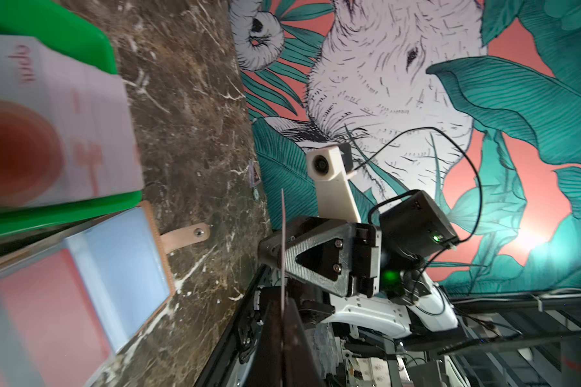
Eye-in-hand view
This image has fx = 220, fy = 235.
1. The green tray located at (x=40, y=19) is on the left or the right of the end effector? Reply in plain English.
Easy: left.
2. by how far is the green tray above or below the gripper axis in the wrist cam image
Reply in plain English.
About 116 mm up.
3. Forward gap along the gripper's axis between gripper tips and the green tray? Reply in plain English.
111 mm in the pointing direction.
